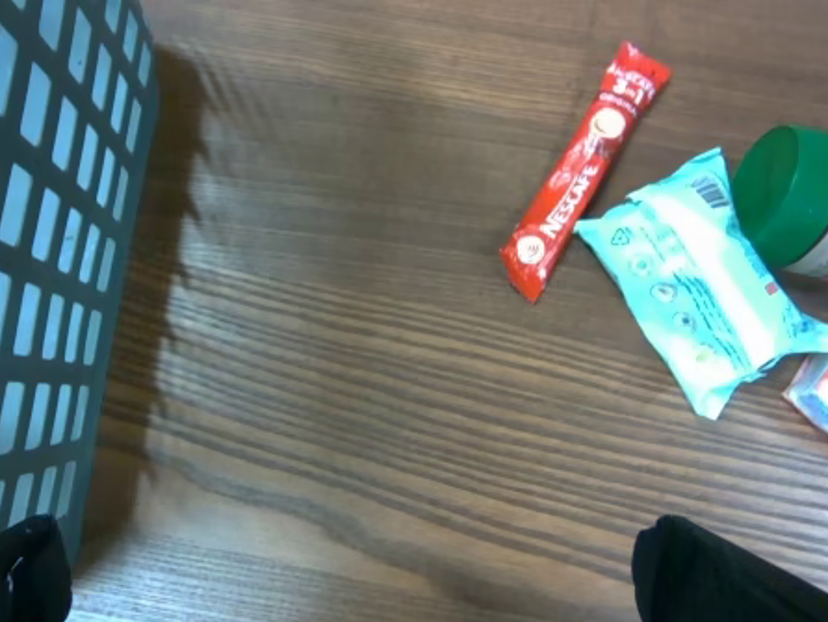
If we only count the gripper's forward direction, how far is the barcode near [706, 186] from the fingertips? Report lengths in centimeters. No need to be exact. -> 23cm
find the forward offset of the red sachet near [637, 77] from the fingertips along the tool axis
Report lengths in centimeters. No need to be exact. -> 29cm
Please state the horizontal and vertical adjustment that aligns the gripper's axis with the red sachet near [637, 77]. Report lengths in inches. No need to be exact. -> right by 6in, then up by 2in
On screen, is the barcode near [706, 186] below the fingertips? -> no
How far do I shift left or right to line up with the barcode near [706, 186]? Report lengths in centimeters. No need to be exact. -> right by 18cm
